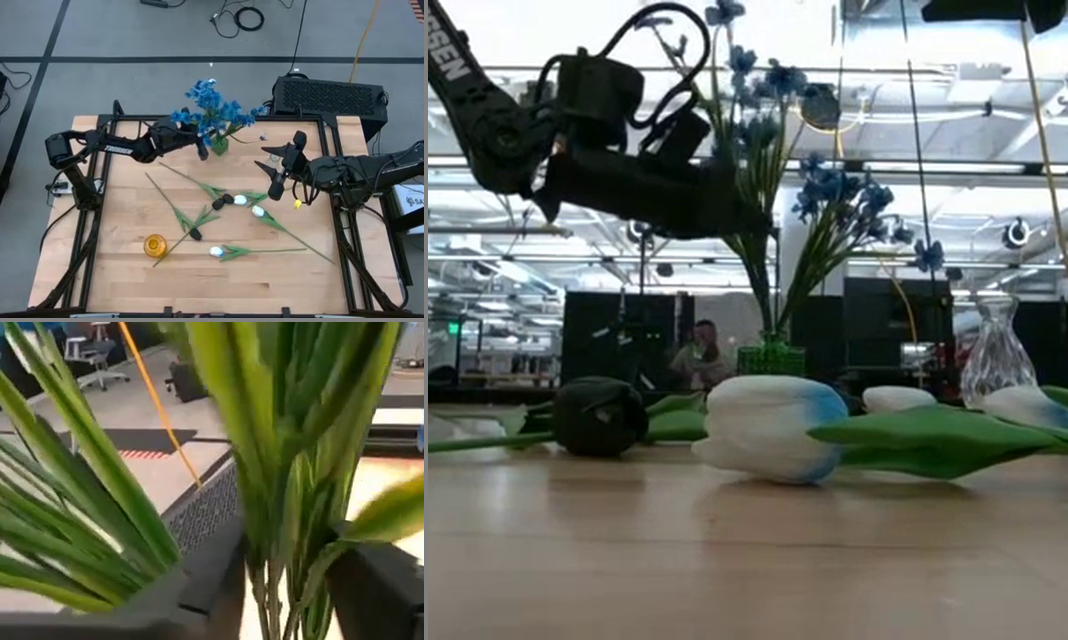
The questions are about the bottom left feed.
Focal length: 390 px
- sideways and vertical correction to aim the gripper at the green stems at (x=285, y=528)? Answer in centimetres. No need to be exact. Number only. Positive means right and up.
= (+0, +1)
